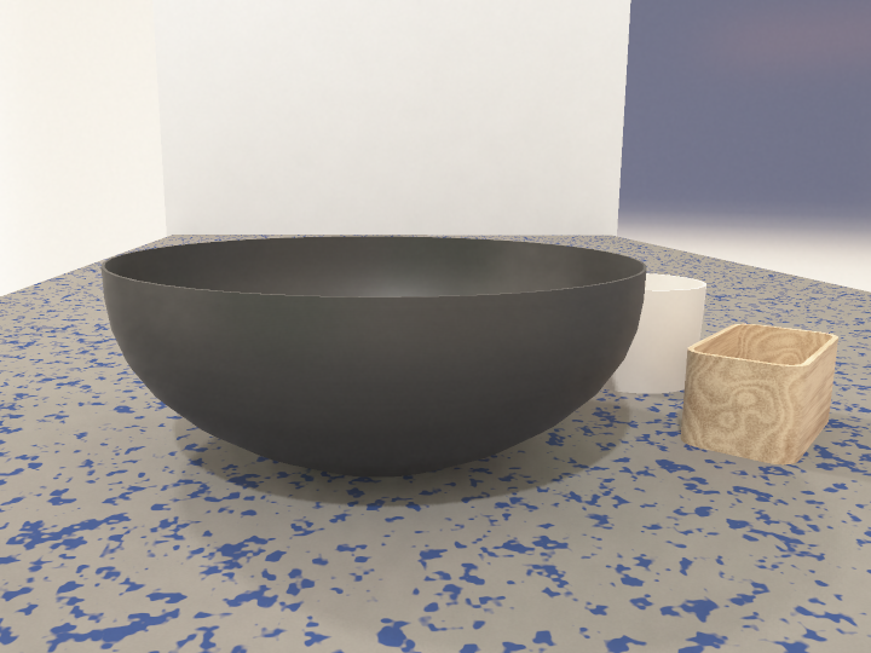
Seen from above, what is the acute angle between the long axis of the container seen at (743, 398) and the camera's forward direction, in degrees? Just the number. 37
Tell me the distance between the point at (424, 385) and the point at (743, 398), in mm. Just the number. 160
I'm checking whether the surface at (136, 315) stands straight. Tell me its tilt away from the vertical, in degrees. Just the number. 4
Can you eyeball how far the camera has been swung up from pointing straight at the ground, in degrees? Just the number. 79
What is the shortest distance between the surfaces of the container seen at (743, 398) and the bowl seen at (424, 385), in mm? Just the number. 32
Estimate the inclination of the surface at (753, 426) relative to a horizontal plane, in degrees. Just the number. 90
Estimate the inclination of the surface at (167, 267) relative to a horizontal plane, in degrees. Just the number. 88
